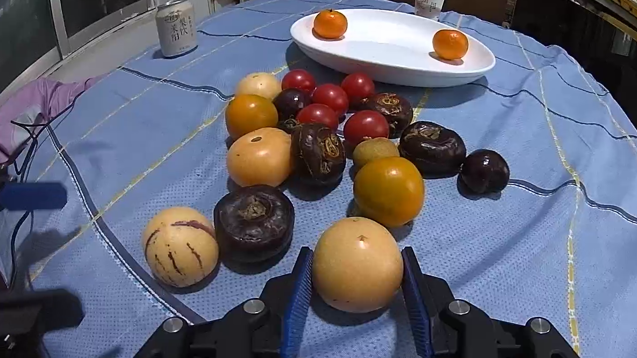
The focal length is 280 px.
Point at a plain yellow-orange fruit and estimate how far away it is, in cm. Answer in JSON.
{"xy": [357, 268], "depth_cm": 9.9}
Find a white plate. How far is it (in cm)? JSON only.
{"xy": [382, 44], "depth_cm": 35.0}
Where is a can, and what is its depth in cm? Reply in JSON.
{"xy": [174, 18], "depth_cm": 29.1}
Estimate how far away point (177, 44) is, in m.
0.32
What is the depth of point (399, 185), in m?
0.14
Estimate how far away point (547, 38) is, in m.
0.96
